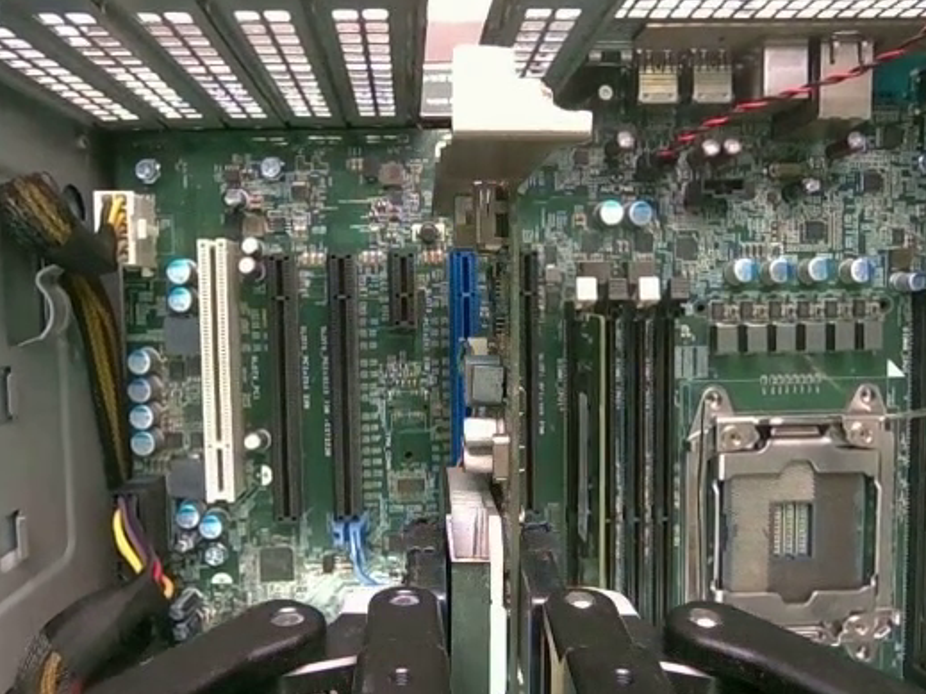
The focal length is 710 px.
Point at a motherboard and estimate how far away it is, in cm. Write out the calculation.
Location: (711, 297)
Edges: (130, 393), (907, 382)
Apparent size = √((907 − 130)² + (393 − 382)²) = 777 px
Real size ≈ 26.9 cm
Depth = focal length × real size ÷ apparent size = 710 × 26.9 ÷ 777 = 24.6 cm
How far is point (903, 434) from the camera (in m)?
0.250
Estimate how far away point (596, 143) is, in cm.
24.0
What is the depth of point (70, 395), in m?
0.215
